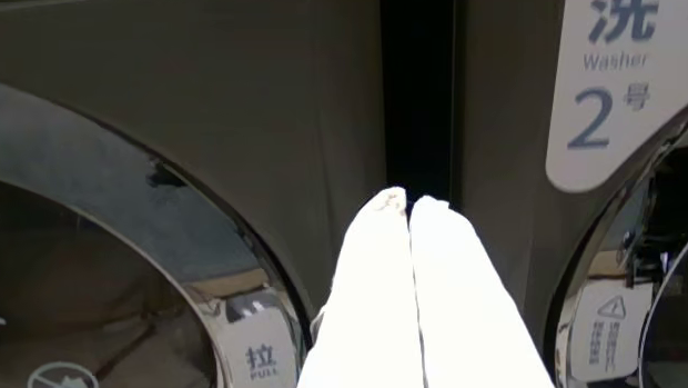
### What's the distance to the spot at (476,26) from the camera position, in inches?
The camera is 17.0 inches from the spot at (476,26).

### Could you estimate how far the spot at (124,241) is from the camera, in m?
Approximately 0.483 metres.

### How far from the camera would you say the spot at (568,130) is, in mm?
The camera is 450 millimetres from the spot at (568,130).

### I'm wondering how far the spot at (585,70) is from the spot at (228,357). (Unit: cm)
Around 32.4 centimetres, point to point.

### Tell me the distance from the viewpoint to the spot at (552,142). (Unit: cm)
I'd estimate 45.5 centimetres.

